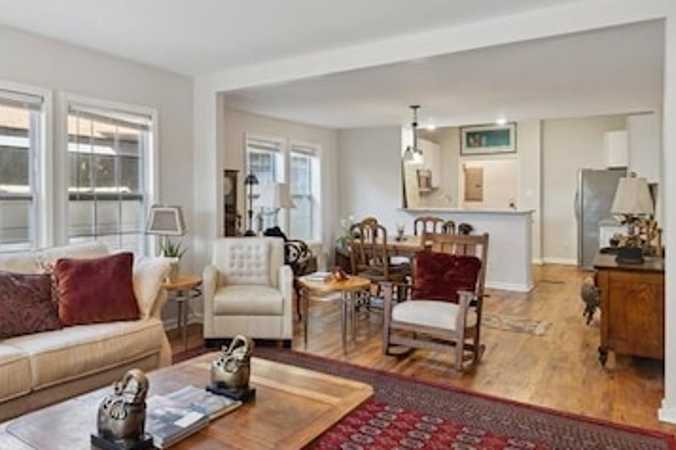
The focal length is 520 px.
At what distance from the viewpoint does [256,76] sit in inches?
185

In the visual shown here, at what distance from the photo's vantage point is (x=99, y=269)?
3.10 meters

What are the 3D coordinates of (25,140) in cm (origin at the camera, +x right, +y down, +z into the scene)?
(-239, -64, 354)

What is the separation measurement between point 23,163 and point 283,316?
7.85ft

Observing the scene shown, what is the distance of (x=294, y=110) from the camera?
681 cm

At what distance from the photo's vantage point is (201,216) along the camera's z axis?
5.10 meters

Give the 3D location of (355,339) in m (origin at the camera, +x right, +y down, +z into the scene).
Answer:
(0.10, 1.01, 4.83)

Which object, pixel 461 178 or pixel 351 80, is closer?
pixel 351 80

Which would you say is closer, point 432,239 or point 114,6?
point 114,6

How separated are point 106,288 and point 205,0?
1920mm

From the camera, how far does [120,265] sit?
3.20 metres

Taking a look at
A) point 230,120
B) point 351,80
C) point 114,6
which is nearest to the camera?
point 114,6

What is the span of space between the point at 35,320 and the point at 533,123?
874 cm

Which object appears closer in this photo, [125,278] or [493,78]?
[125,278]

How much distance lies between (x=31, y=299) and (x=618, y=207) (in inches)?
175

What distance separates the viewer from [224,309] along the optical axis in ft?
13.9

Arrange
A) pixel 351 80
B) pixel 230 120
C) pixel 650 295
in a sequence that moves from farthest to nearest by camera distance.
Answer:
pixel 230 120 → pixel 351 80 → pixel 650 295

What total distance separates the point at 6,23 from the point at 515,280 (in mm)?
6797

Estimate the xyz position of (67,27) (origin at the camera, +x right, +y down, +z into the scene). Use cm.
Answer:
(-197, -144, 338)

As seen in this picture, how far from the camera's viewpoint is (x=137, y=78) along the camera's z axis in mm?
4398

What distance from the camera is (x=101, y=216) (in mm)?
4179

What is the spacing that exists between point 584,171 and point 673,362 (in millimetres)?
6423

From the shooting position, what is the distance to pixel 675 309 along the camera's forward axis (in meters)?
3.49
